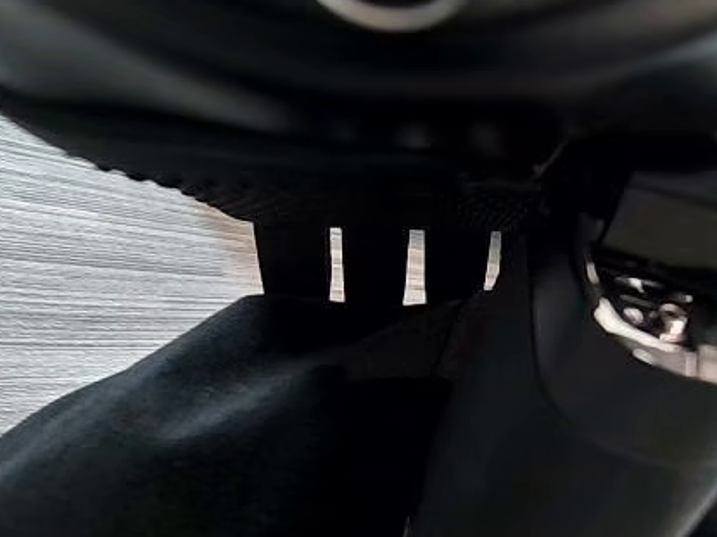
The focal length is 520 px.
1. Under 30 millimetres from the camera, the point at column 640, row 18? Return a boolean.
false
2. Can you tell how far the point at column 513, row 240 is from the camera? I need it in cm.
Looks like 7.7 centimetres.
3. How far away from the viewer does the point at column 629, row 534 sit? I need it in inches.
I'd say 2.7 inches.
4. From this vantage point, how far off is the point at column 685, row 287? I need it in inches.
About 2.8 inches from the camera.
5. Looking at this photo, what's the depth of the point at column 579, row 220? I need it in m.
That's 0.071 metres.
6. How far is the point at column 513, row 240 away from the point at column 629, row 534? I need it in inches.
The distance is about 1.8 inches.
